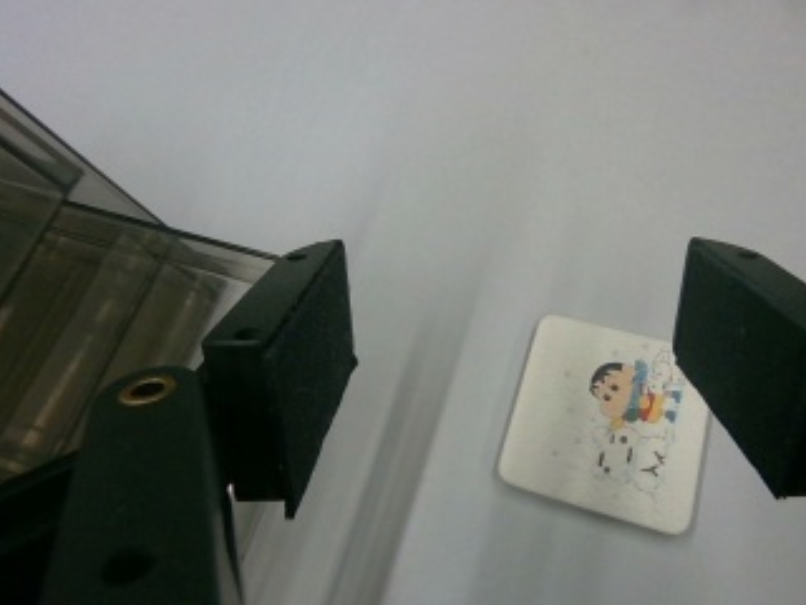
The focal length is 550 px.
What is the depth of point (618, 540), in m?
0.162
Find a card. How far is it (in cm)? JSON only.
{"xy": [603, 422], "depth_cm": 17.2}
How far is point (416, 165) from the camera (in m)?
0.225
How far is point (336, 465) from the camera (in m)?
0.181
